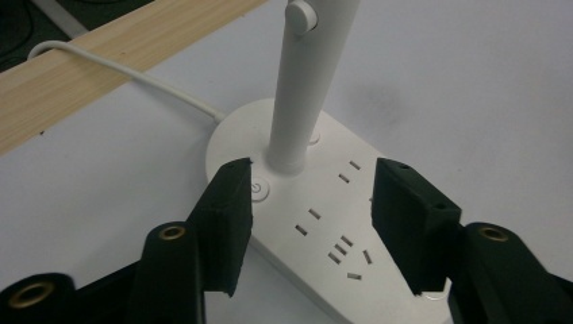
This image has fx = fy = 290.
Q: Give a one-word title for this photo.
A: Workbench
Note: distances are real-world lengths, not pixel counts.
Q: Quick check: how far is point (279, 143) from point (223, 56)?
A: About 144 millimeters
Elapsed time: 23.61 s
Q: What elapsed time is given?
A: 23.61 s
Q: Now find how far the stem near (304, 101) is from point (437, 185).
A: About 161 millimeters
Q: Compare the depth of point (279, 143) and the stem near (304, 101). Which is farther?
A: Point (279, 143)
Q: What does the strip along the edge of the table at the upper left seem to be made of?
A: It seems to be made of light-coloured wood.
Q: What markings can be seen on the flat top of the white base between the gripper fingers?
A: Small dark socket slots
